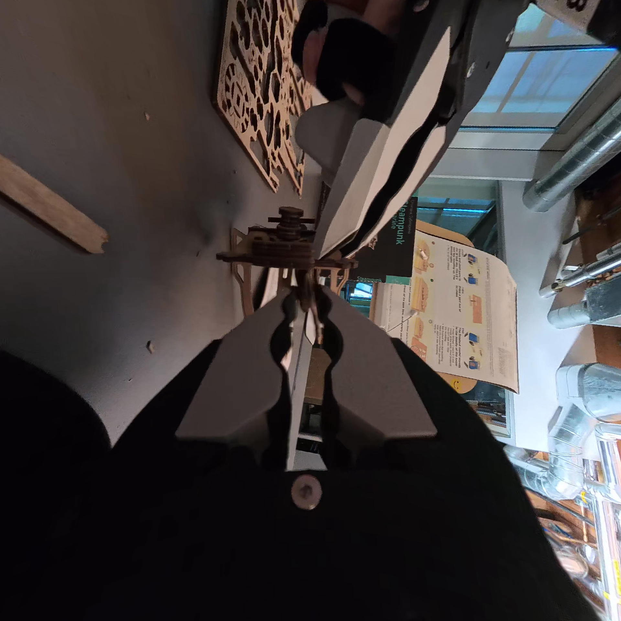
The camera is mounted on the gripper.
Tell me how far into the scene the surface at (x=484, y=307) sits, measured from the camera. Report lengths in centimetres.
Approx. 54.0 centimetres.
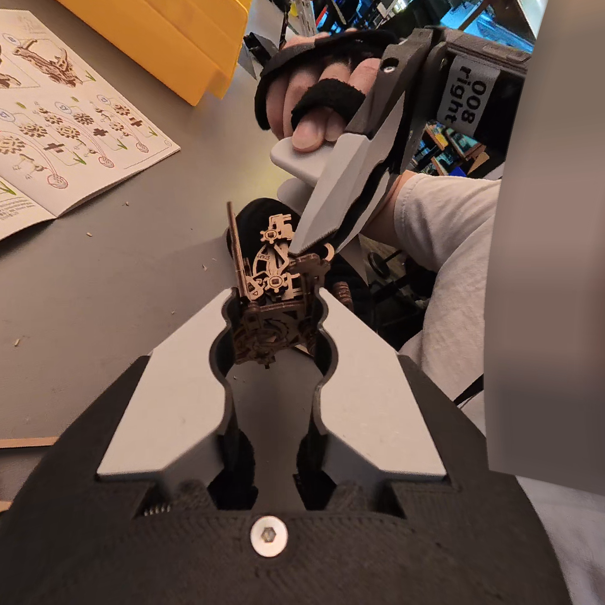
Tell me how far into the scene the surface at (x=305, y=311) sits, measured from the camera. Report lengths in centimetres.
Approx. 14.3 centimetres.
